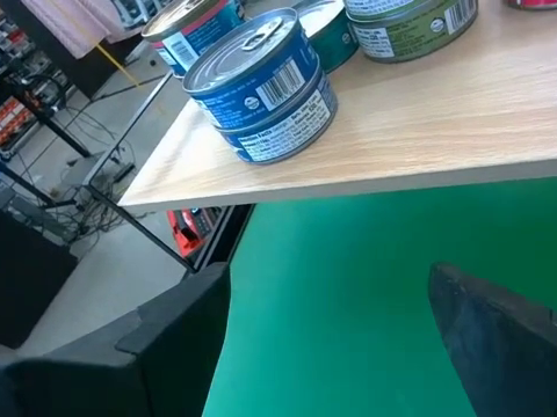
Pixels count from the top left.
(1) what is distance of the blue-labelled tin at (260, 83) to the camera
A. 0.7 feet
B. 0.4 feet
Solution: A
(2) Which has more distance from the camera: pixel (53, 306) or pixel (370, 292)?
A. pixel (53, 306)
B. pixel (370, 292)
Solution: A
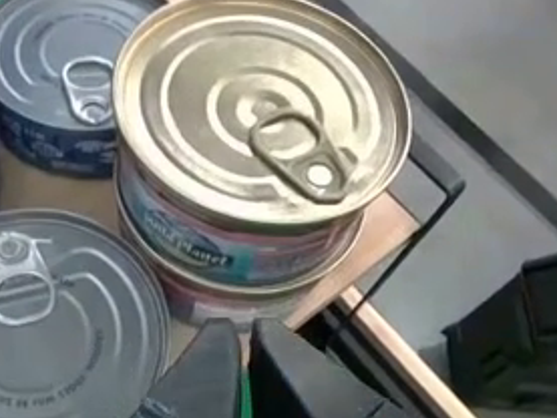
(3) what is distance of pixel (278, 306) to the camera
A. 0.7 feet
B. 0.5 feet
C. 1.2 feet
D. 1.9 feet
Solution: A
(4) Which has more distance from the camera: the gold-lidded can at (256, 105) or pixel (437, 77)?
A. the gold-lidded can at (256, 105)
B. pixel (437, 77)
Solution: B
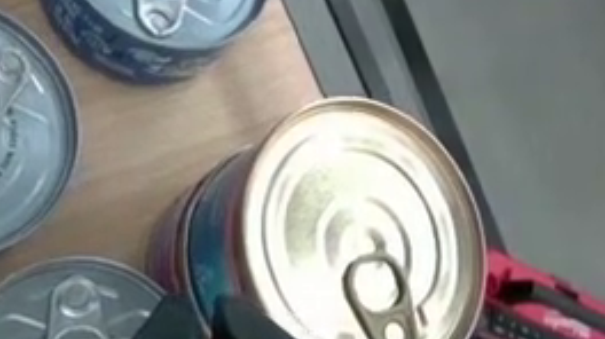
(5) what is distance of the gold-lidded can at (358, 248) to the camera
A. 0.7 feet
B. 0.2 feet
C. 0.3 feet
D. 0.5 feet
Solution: A
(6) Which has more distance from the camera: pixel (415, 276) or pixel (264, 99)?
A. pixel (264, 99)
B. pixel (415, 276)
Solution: A
